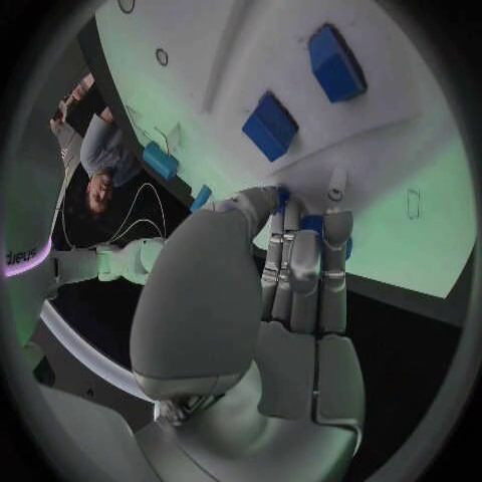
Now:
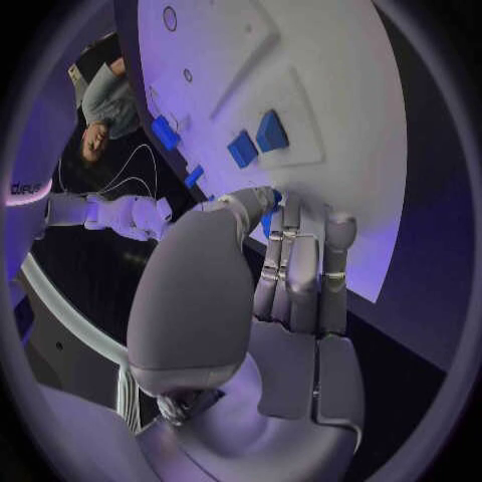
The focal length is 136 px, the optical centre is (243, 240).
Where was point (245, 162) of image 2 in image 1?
[282, 144]
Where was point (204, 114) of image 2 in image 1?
[196, 106]
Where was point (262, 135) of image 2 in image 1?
[329, 59]
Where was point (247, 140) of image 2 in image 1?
[276, 106]
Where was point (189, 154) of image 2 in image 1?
[190, 175]
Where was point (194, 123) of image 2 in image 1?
[186, 129]
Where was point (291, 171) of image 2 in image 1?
[353, 146]
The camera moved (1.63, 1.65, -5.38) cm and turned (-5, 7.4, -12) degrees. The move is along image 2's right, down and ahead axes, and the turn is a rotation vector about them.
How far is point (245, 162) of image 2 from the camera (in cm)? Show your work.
In image 1: (282, 144)
Lens distortion: too large to triangulate
Depth by eye ≈ 10.8 cm
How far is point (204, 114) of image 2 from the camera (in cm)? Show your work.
In image 1: (196, 106)
Lens distortion: too large to triangulate
Depth by eye ≈ 12.2 cm
